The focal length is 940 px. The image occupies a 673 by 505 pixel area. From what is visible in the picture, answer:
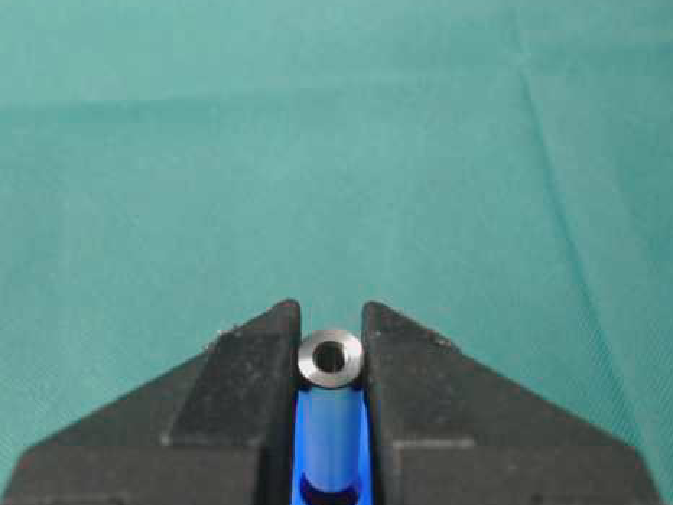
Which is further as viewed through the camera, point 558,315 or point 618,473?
point 558,315

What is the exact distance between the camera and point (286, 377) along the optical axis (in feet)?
0.415

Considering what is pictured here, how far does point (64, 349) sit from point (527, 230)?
0.144 metres

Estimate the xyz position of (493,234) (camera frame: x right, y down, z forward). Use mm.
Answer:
(49, -6, 293)

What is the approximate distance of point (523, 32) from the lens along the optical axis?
0.342m

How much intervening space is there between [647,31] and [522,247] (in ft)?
0.358

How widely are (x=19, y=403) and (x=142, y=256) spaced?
2.26 inches

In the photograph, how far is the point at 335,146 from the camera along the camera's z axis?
1.025 feet

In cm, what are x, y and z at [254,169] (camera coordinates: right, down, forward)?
(-2.7, -2.7, 30.7)

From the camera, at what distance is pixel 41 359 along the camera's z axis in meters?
0.267

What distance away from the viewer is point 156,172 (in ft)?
1.003

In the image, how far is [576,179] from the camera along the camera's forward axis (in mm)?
305

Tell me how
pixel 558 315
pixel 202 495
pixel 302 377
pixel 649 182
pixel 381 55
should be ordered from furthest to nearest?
pixel 381 55
pixel 649 182
pixel 558 315
pixel 302 377
pixel 202 495

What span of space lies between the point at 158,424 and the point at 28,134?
0.239 meters

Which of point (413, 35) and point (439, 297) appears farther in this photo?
point (413, 35)

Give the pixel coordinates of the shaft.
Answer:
[331,413]

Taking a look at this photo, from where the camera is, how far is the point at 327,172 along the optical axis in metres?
0.306

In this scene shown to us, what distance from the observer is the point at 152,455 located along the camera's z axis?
9.0cm
